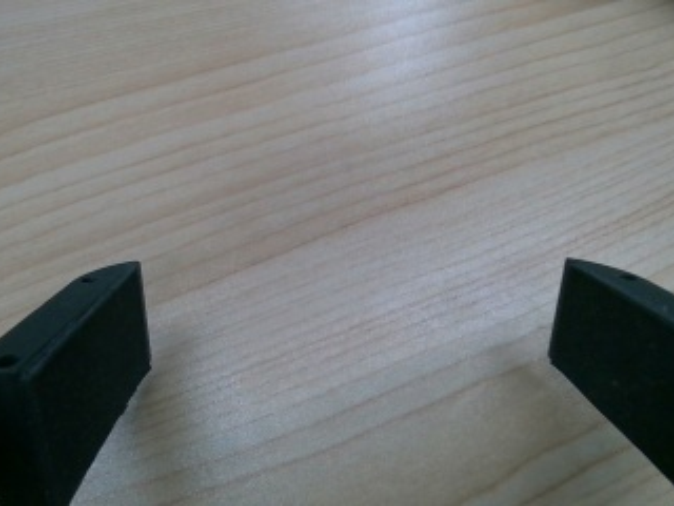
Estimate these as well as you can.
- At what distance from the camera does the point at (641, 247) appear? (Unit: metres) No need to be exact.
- 0.13 metres
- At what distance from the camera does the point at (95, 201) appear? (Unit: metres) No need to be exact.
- 0.12 metres
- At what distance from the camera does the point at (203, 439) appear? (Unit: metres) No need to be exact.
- 0.09 metres
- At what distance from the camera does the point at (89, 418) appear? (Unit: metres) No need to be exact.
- 0.07 metres
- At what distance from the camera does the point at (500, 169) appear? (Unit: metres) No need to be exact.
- 0.14 metres
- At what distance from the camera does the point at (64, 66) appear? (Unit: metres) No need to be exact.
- 0.15 metres
